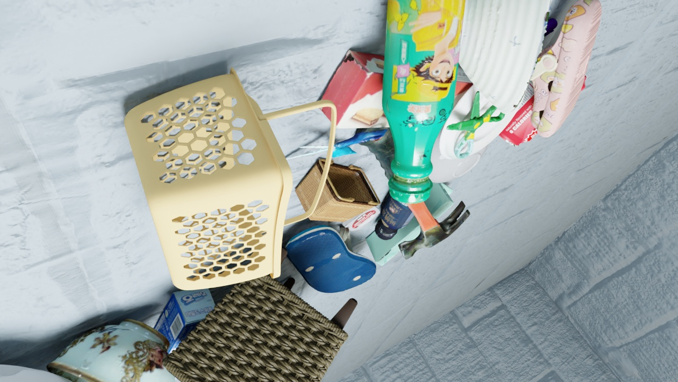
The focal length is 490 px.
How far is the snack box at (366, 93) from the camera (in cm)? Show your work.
Edge pixels: (330, 79), (457, 100)
Physical size parallel to the image plane ~ 15.4 cm
Size in the image = sqrt((457 - 330)**2 + (100 - 79)**2) = 129 px
Depth = focal length * physical size / size in the image = 490 * 15.4 / 129 = 58.5 cm
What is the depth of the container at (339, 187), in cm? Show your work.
Edge pixels: (301, 204), (364, 172)
Physical size parallel to the image plane ~ 9.5 cm
Size in the image = sqrt((364 - 301)**2 + (204 - 172)**2) = 71 px
Depth = focal length * physical size / size in the image = 490 * 9.5 / 71 = 65.6 cm
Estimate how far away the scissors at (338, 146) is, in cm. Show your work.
Edge pixels: (286, 158), (385, 133)
Physical size parallel to the image plane ~ 11.8 cm
Size in the image = sqrt((385 - 286)**2 + (158 - 133)**2) = 102 px
Depth = focal length * physical size / size in the image = 490 * 11.8 / 102 = 56.7 cm
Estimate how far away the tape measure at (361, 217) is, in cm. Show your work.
Edge pixels: (343, 225), (380, 206)
Physical size parallel to the image plane ~ 7.0 cm
Size in the image = sqrt((380 - 343)**2 + (225 - 206)**2) = 42 px
Depth = focal length * physical size / size in the image = 490 * 7.0 / 42 = 81.7 cm
